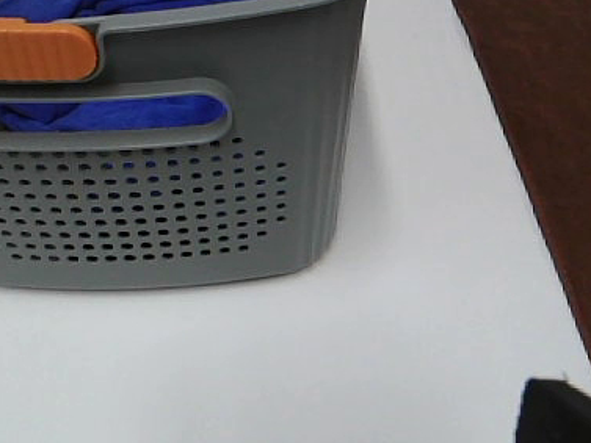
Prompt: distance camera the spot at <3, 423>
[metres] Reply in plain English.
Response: The spot at <3, 423> lies at roughly 0.39 metres from the camera.

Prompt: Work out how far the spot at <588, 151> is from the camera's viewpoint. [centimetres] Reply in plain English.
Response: Measured from the camera, the spot at <588, 151> is 52 centimetres away.

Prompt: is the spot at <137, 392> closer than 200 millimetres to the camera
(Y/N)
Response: N

